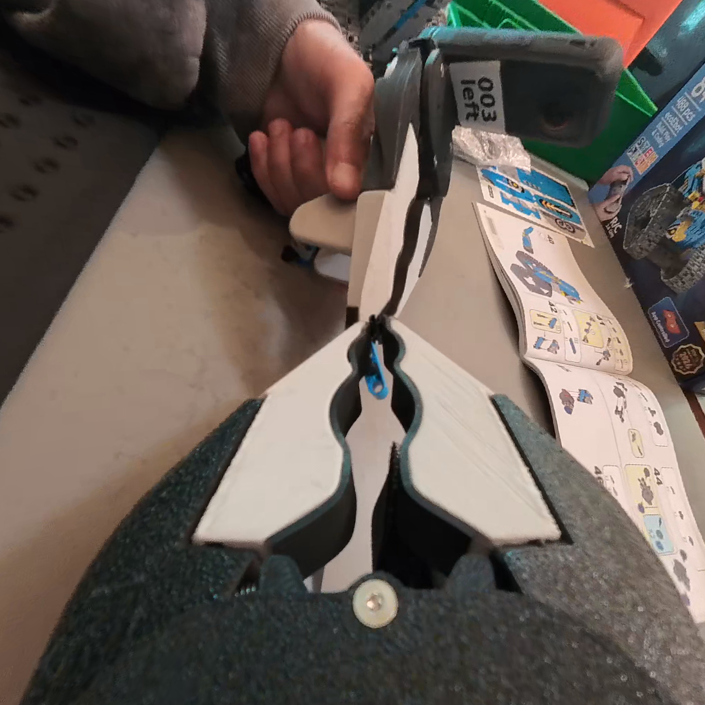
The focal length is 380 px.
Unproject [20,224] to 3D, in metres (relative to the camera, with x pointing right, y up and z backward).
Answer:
(-0.143, 0.055, -0.177)

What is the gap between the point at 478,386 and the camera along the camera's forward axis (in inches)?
3.77

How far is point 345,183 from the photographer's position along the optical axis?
17.6 centimetres

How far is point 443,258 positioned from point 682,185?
1.021ft

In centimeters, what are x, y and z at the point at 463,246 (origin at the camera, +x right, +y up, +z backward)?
(10.3, 9.6, -33.9)

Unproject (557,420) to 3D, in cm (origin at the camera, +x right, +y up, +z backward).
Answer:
(14.4, -4.7, -25.0)

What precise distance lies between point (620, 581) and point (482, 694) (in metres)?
0.029

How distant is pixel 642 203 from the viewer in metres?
0.437

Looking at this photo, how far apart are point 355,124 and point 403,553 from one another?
0.206m

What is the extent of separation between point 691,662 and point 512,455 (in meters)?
0.038

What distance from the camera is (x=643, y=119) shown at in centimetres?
46.7

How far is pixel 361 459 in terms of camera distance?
0.651 feet

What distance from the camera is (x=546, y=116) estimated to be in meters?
0.192

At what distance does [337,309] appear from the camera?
0.805 feet

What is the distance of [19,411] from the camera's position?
158 millimetres

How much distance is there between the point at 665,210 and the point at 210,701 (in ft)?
1.825

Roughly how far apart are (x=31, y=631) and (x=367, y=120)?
0.784ft

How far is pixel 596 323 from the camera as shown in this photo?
1.070ft
